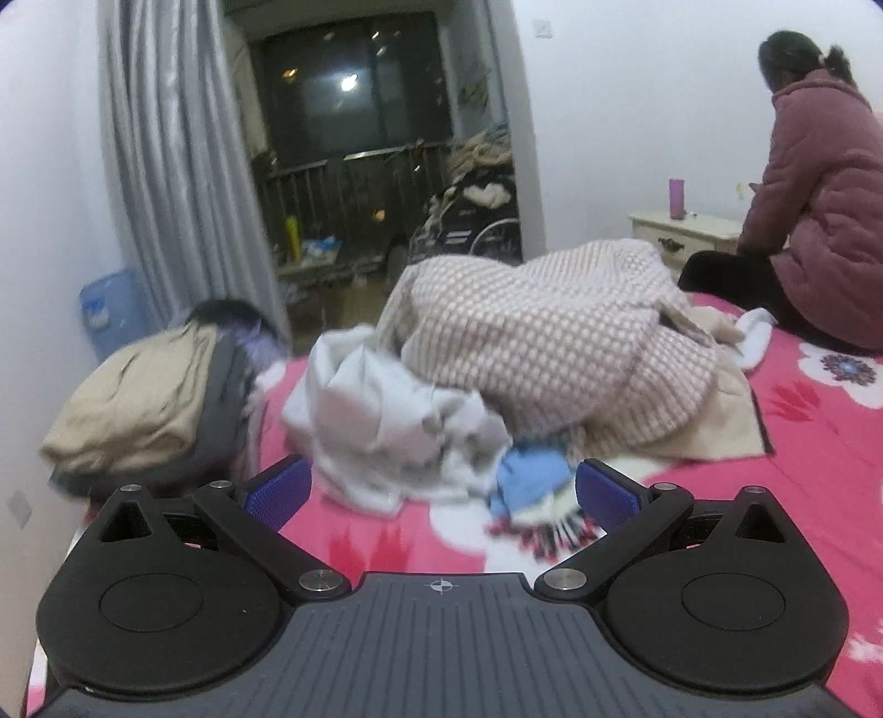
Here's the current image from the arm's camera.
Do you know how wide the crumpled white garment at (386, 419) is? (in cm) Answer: 21.2 cm
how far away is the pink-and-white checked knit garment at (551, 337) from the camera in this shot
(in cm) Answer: 37.0 cm
